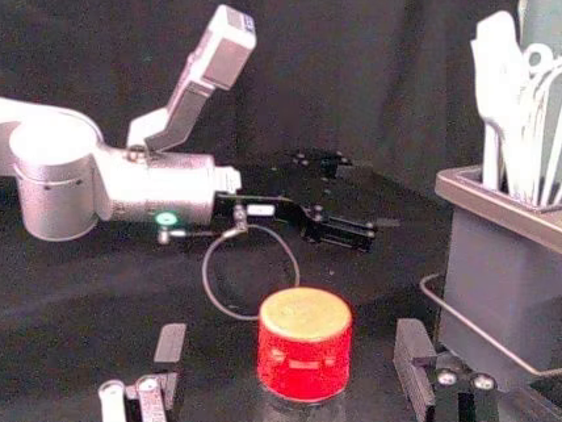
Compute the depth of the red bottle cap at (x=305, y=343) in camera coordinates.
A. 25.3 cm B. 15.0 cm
B.
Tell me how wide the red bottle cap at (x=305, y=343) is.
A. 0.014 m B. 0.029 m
B.
